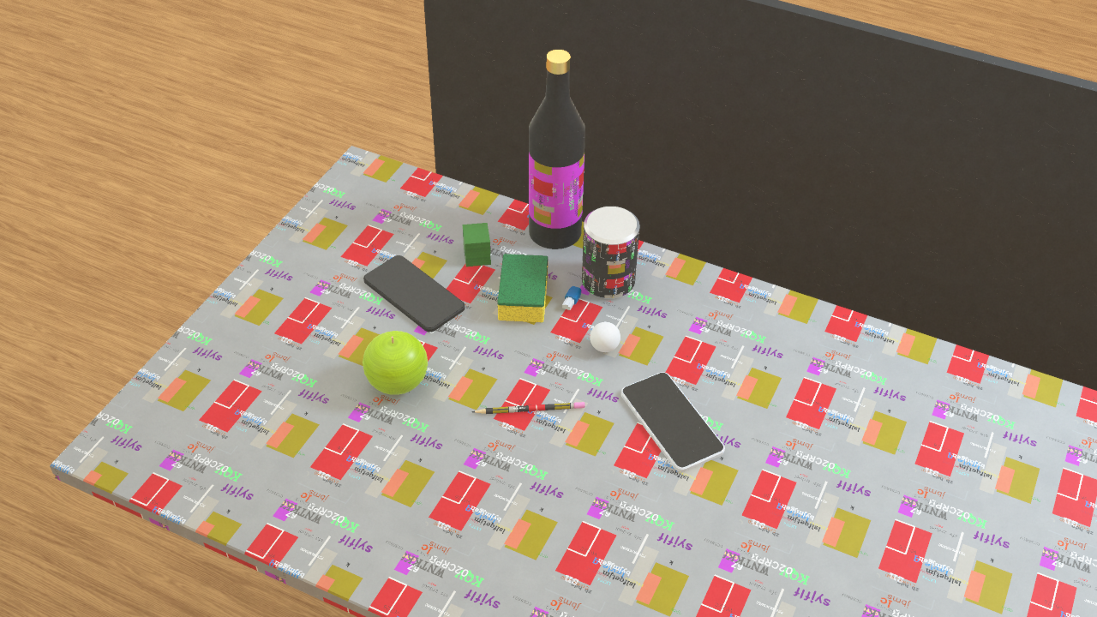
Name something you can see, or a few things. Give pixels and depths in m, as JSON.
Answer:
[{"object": "phone", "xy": [414, 293], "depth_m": 1.711}, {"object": "pen", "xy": [531, 408], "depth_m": 1.575}]

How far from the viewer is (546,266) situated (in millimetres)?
1711

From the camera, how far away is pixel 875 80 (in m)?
1.76

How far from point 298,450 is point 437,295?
0.989 ft

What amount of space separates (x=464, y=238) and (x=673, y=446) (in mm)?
430

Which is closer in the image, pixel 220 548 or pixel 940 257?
pixel 220 548

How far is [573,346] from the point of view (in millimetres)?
1658

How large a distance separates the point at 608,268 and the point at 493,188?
627 mm

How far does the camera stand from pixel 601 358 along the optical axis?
1.64 meters

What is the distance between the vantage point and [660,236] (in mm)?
2144

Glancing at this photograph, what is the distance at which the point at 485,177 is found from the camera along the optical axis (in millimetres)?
2241

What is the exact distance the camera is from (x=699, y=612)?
1386 mm

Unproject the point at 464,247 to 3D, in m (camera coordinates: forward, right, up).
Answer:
(1.739, -0.116, 0.085)

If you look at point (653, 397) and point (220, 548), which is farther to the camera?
point (653, 397)

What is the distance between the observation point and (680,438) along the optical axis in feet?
5.06

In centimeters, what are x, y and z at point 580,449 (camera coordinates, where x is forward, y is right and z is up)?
(154.0, 3.9, -17.3)

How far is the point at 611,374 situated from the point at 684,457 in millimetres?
163

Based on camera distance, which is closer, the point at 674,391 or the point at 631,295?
the point at 674,391
